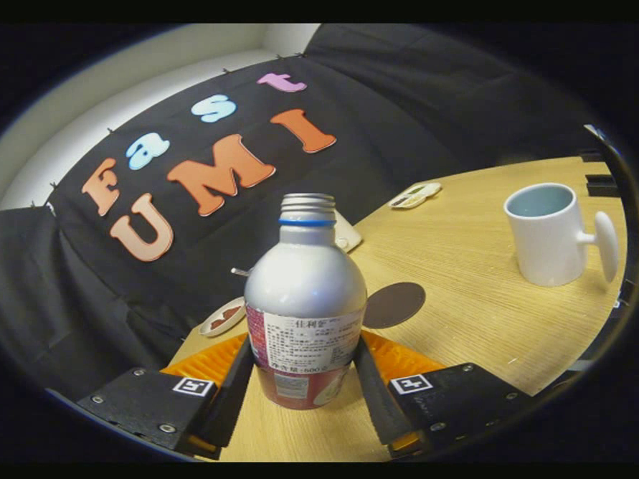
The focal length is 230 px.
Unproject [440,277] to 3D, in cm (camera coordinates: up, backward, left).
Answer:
(-5.2, -26.1, -15.2)

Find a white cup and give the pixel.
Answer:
[551, 232]

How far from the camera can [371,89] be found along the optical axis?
2.698ft

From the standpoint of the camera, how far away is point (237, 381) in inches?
3.31

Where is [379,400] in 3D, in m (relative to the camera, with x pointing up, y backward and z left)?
(-0.070, -0.068, -0.026)

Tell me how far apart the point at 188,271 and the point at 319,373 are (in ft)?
3.12

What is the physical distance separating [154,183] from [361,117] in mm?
943

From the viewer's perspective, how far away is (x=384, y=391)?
68 millimetres

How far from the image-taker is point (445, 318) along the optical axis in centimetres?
19.8

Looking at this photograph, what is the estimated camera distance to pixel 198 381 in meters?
0.07

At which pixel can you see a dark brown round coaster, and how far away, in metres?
[395,305], 0.275 metres

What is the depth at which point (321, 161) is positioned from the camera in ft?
2.97

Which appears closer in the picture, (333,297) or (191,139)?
(333,297)

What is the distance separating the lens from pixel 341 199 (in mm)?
943

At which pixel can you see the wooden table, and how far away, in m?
(477, 323), 0.162 m

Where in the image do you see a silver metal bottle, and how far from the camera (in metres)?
[303, 300], 0.096 metres

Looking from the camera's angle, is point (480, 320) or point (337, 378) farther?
point (480, 320)

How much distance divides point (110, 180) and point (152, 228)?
38.7 centimetres

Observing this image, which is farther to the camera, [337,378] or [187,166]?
[187,166]

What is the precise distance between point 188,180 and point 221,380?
0.96 metres

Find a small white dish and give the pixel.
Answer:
[224, 320]

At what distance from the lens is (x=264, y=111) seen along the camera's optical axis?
83.6cm
